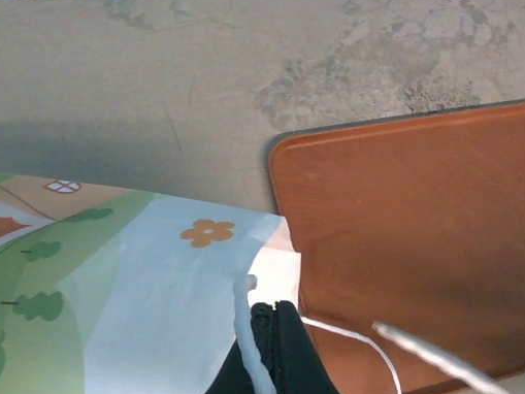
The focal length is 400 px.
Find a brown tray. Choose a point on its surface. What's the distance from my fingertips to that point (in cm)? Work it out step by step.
Where the fingertips would meet: at (272, 323), depth ~ 9.5 cm
Brown tray: at (446, 227), depth ~ 41.5 cm
Forward = object depth - fingertip depth = 41.5 - 9.5 = 32.0 cm
Right of the fingertips ~ 18.1 cm
Down from the fingertips ~ 1.2 cm
Straight-line distance = sqrt(forward**2 + right**2 + down**2) = sqrt(32.0**2 + 18.1**2 + 1.2**2) = 36.8 cm
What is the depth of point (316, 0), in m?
0.52
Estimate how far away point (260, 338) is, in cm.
7.5
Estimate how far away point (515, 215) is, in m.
0.43
